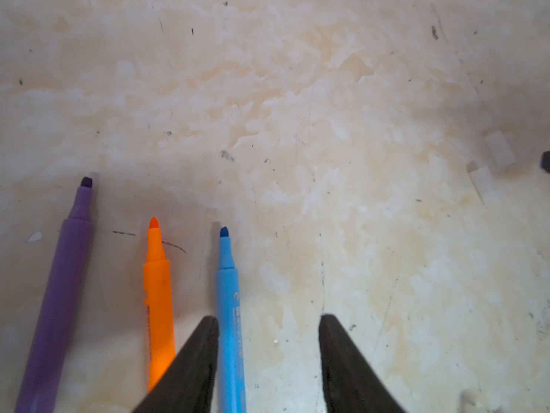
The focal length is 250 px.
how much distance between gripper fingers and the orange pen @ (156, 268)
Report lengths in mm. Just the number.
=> 85
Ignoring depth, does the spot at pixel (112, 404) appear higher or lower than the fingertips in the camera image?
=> lower
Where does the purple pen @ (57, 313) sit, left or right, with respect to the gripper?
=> left
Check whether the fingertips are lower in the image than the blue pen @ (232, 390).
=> no
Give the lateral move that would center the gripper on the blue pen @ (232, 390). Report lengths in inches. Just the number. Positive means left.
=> 0.8
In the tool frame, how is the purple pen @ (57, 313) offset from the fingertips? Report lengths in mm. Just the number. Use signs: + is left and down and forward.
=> [110, 25, 26]
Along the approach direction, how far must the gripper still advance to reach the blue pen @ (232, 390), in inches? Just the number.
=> 0.6
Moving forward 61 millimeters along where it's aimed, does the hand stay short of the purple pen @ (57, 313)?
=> no
